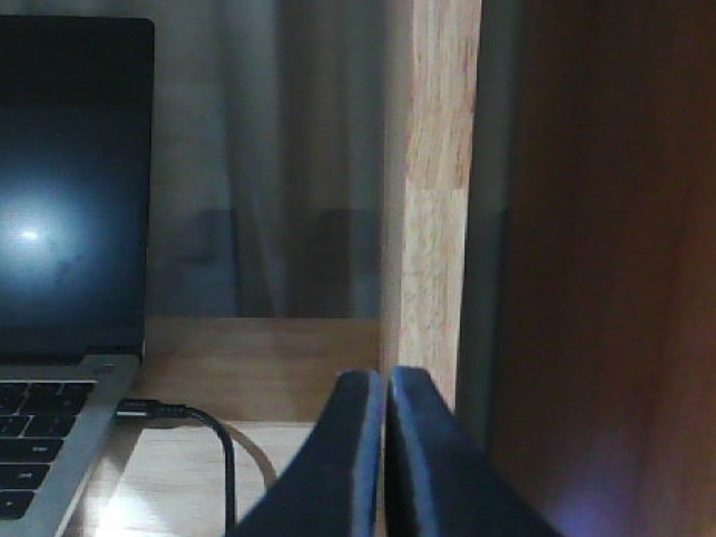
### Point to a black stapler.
I can't spot any black stapler.

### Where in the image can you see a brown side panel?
x=675, y=230

